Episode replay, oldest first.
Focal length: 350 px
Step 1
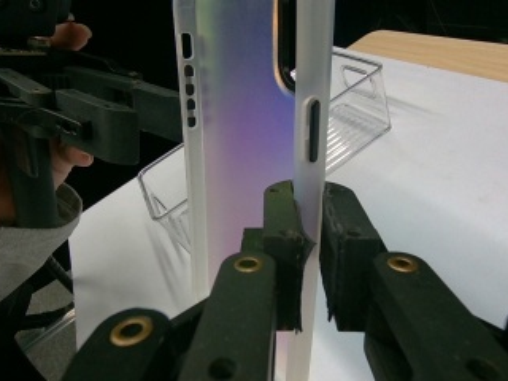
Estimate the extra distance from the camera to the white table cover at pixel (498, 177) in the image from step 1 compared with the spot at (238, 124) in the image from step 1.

3.9in more distance.

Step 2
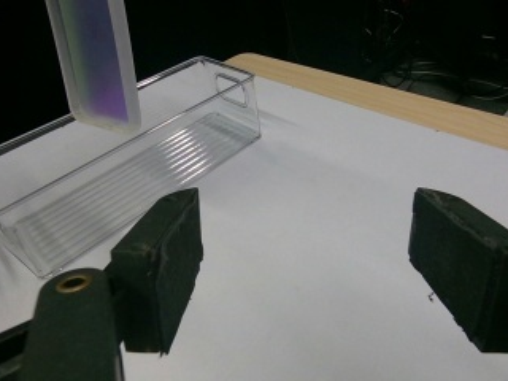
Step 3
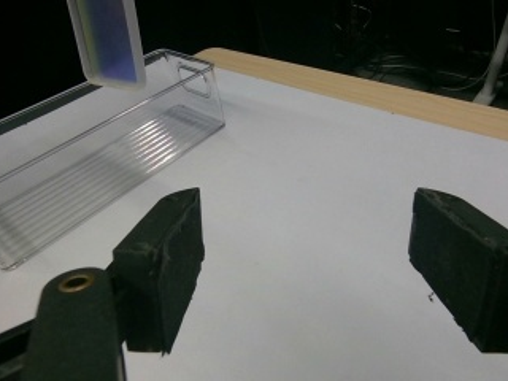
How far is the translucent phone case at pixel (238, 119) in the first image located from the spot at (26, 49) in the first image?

I'd say 5.8in.

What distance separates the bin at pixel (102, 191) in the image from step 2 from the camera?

It's 14.0in away.

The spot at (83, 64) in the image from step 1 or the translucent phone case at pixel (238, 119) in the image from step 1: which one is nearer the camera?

I'd say the translucent phone case at pixel (238, 119) in the image from step 1.

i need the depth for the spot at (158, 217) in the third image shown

3.3in, roughly.

